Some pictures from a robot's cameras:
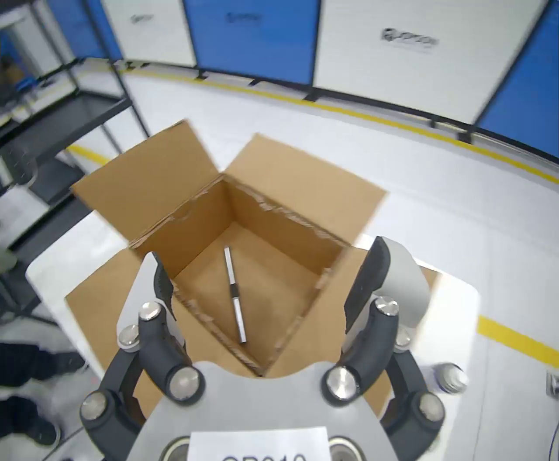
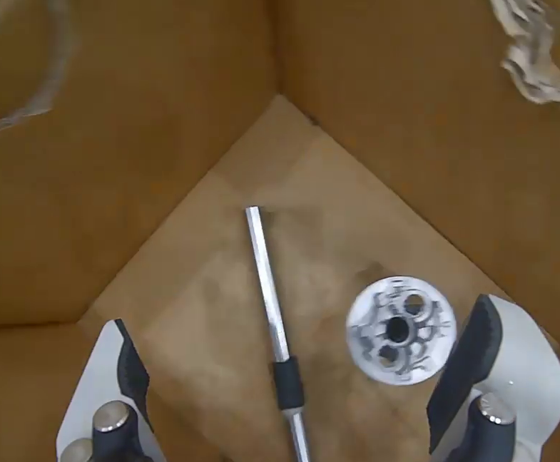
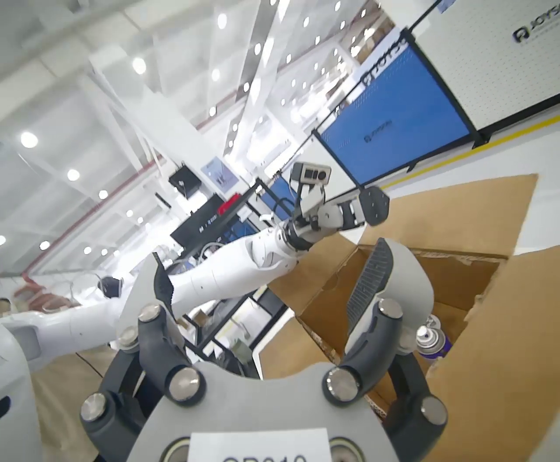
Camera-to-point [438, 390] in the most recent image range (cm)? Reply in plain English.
Somewhere near 18.9 centimeters.
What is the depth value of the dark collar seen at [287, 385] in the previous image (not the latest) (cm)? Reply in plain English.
21.3 centimeters, roughly.
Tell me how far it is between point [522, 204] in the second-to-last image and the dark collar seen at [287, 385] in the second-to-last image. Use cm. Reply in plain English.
Just about 17.1 centimeters.
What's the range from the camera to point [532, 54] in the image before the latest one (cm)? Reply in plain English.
I'd estimate 10.8 centimeters.
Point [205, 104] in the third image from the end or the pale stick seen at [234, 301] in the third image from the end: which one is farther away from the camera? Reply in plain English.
Looks like point [205, 104] in the third image from the end.
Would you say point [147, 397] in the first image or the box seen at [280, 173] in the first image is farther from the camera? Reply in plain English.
I think the box seen at [280, 173] in the first image.
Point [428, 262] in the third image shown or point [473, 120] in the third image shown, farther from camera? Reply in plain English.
Point [473, 120] in the third image shown, I'd say.
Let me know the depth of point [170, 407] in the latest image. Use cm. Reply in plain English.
Approximately 6.1 centimeters.
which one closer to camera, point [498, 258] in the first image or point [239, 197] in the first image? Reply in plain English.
Point [239, 197] in the first image, it seems.
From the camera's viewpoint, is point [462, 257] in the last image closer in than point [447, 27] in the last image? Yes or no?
yes
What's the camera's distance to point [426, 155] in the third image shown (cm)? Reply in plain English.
Point [426, 155] in the third image shown sits about 204.3 centimeters away.
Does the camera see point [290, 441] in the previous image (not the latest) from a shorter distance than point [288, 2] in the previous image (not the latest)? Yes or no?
no
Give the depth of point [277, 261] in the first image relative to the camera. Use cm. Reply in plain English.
Around 50.0 centimeters.
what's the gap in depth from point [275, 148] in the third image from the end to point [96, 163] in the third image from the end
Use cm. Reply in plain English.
Looks like 116.6 centimeters.
